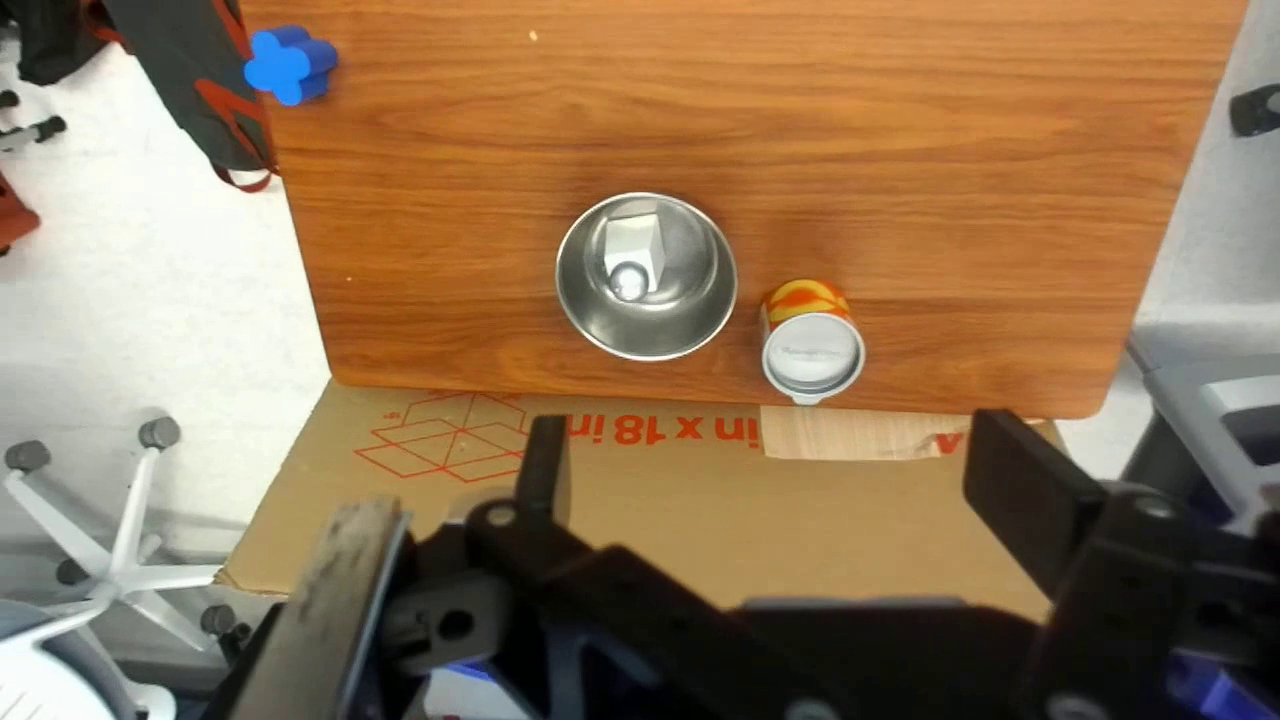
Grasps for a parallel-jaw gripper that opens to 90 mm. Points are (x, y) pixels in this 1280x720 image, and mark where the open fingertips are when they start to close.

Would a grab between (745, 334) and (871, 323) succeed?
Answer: Yes

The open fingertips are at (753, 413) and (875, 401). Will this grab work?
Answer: No

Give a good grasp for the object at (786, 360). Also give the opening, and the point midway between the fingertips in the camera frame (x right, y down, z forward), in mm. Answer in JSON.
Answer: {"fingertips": [[746, 345], [871, 319]], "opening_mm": 86, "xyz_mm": [116, -20, 507]}

